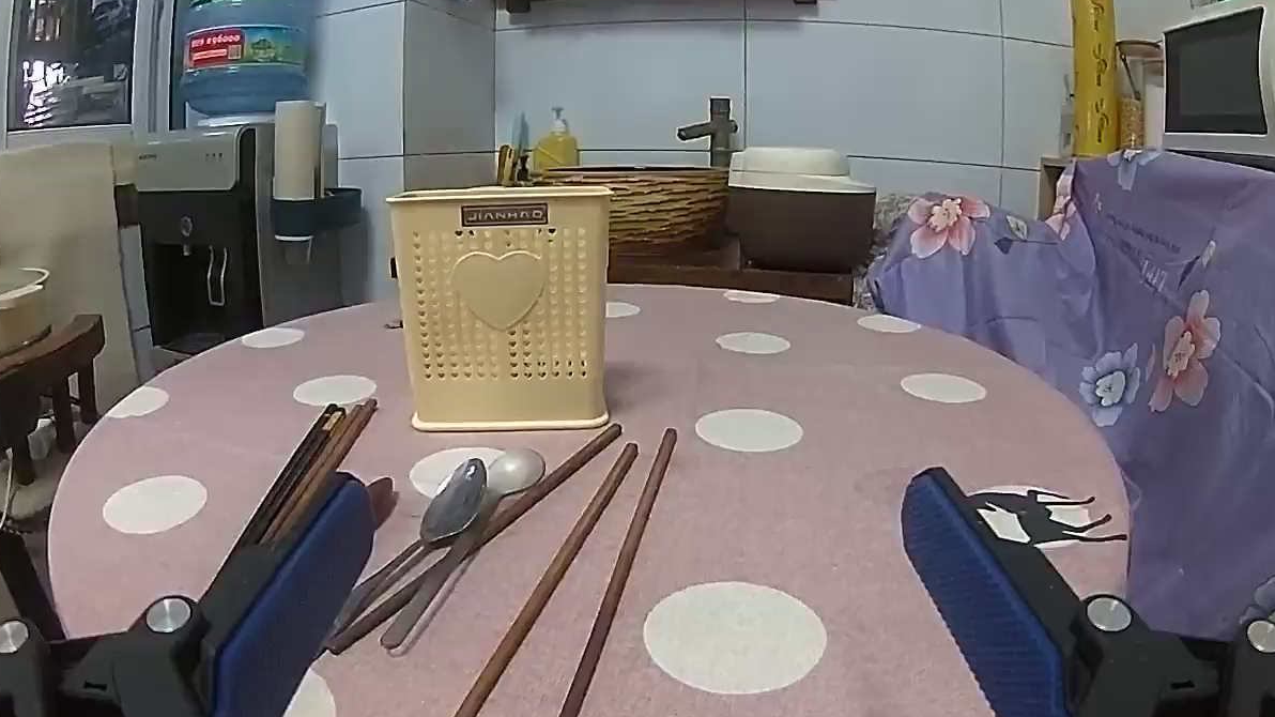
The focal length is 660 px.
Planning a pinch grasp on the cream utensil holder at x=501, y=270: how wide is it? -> 12.9 cm wide.
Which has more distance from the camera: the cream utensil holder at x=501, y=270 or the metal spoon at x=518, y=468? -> My answer is the cream utensil holder.
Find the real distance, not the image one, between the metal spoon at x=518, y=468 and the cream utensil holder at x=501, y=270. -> approx 12.4 cm
